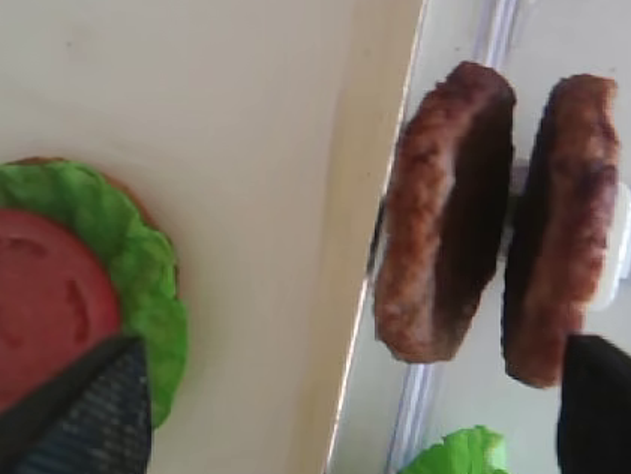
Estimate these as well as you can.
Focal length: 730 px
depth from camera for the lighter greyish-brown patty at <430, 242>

18.2 cm.

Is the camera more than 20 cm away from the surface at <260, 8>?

Yes.

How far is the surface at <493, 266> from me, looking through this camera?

25.5 cm.

